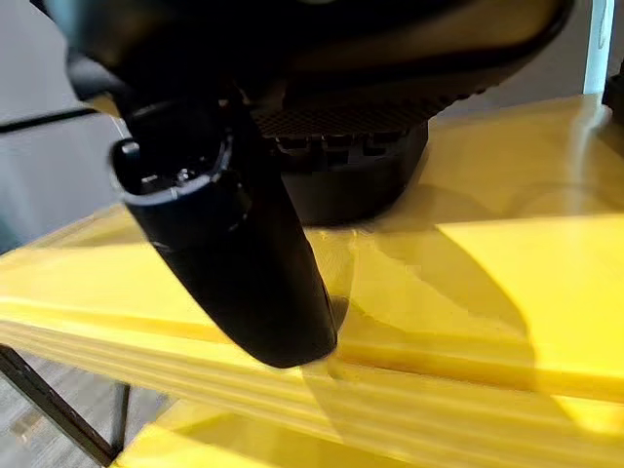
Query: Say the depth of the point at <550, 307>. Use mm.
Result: 107 millimeters
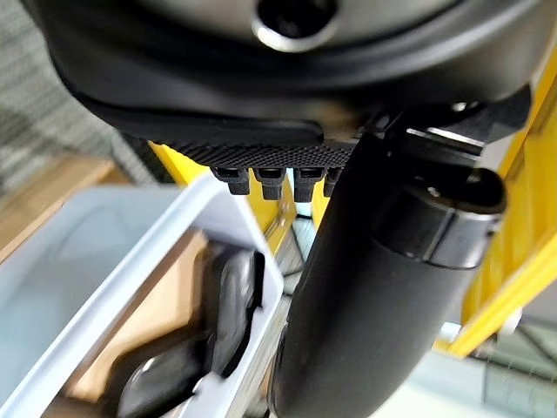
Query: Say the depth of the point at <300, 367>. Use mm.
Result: 85 millimeters
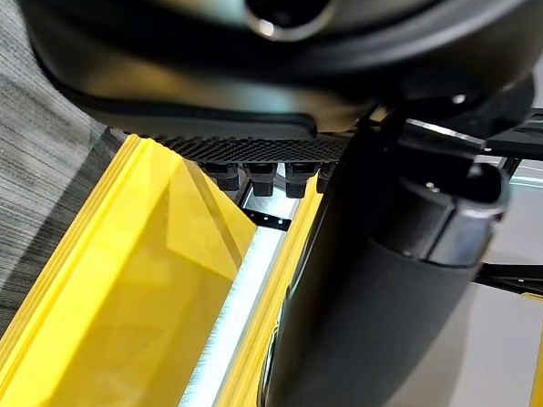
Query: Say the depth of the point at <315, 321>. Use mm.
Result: 72 millimeters
